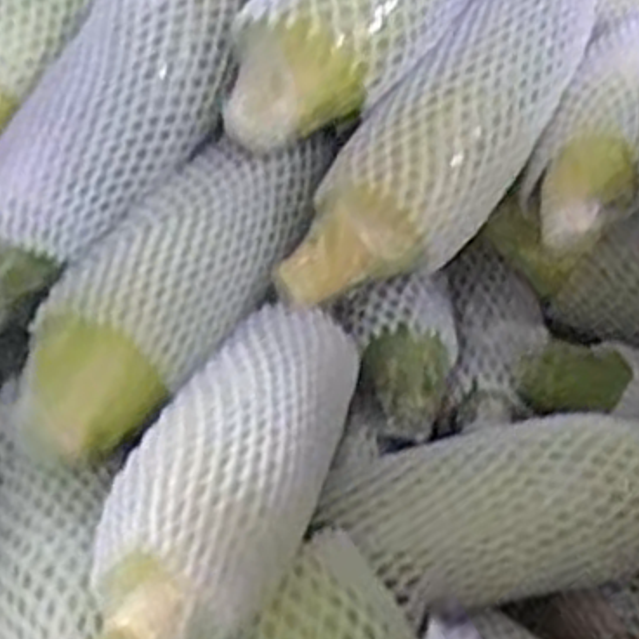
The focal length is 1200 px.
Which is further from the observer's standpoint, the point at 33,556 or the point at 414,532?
the point at 414,532

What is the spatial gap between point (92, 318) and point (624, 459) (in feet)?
0.77

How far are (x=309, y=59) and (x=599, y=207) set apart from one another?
0.491 feet

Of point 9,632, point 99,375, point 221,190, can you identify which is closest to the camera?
point 9,632

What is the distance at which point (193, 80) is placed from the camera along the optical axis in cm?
57.0

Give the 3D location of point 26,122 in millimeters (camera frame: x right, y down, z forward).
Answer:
(-132, -89, 553)

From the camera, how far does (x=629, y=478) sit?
20.02 inches

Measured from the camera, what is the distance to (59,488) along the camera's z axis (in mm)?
483

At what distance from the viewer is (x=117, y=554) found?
396 mm

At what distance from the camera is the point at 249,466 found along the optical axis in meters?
0.42

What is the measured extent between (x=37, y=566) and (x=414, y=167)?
234 millimetres

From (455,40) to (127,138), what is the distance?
16.3 centimetres

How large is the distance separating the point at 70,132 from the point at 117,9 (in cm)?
7.1

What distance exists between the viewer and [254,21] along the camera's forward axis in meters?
0.56

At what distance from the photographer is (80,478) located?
19.27 inches

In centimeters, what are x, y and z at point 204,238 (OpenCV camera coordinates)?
(-5.0, -3.5, 52.5)

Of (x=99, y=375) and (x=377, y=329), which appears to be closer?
(x=99, y=375)

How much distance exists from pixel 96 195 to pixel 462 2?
0.655ft

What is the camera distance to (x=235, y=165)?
570mm

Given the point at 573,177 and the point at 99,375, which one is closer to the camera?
the point at 99,375

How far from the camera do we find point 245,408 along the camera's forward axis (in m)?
0.45

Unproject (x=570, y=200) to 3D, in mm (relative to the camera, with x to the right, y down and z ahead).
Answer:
(117, -55, 551)

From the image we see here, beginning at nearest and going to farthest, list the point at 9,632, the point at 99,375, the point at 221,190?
1. the point at 9,632
2. the point at 99,375
3. the point at 221,190
